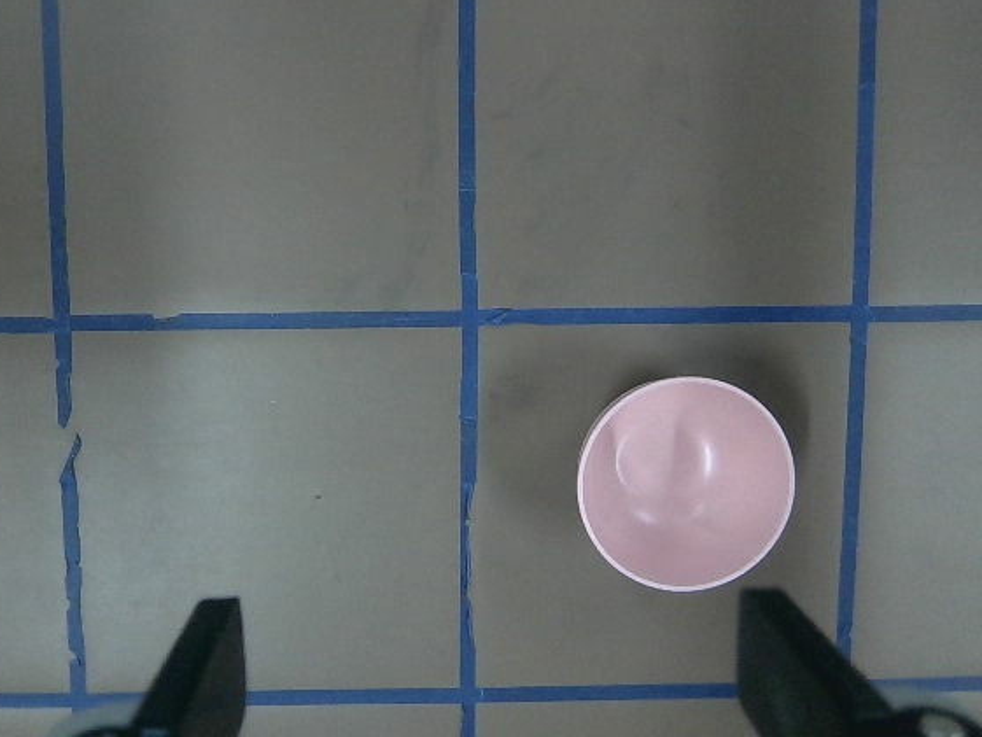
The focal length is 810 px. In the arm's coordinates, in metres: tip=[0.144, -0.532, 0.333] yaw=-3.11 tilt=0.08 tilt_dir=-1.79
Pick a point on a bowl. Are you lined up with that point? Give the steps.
Bowl: pixel (688, 470)
Going straight down, the gripper lands at: (440, 401)
Offset right in the image ≈ 0.149 m
Offset up in the image ≈ -0.046 m
Image right, in the arm's axes = (cos(yaw), sin(yaw)) = (cos(-3.11), sin(-3.11)) = (-1.000, -0.032)
Image up, in the arm's axes = (-sin(yaw), cos(yaw)) = (0.032, -1.000)
Move = offset right × image right + offset up × image up = 0.149 × (-1.000, -0.032) + (-0.046) × (0.032, -1.000) = (-0.150, 0.041) m
Goal = tip + move = (0.144, -0.532) + (-0.150, 0.041) = (-0.006, -0.491) m
Length of the move = √((-0.150)² + 0.041²) = 0.156 m
Lined up (within 0.02 m)? 0.156 ≥ 0.02, so no
